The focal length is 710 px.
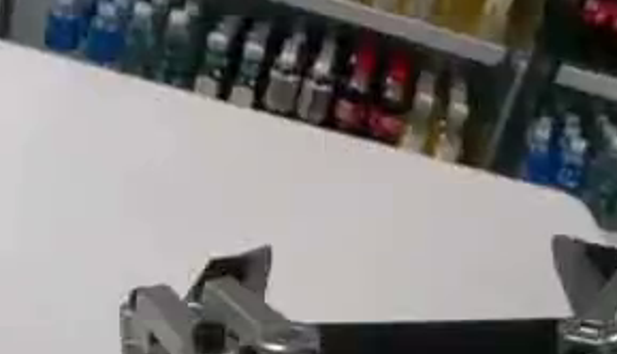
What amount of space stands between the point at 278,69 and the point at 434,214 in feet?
2.83

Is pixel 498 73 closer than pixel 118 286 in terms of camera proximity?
No

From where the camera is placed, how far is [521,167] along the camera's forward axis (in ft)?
4.47

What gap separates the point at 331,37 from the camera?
155.7cm

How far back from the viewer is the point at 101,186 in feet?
1.70

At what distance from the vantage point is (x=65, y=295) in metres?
0.42

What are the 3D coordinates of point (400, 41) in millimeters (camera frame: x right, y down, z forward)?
(202, -297, 1519)

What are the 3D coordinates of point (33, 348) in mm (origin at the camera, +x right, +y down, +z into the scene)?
(-136, 85, 384)

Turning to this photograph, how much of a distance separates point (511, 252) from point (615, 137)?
0.99 meters

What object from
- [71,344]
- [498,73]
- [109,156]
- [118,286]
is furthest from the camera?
[498,73]

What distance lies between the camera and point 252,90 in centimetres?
144.0

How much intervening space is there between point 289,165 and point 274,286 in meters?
0.16

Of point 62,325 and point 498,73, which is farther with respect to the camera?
point 498,73

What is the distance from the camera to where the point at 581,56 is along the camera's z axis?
1333mm

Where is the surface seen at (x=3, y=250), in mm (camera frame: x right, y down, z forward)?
(-175, 41, 441)

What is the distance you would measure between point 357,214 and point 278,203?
64mm

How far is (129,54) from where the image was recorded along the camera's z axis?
143.4cm

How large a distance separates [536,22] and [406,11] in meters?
0.26

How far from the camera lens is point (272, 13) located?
5.227 ft

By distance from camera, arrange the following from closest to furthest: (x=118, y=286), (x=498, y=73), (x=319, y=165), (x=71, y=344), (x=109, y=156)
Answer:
(x=71, y=344), (x=118, y=286), (x=109, y=156), (x=319, y=165), (x=498, y=73)

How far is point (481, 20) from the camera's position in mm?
1327

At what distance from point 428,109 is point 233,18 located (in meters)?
0.46

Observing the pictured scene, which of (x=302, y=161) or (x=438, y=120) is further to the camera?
(x=438, y=120)
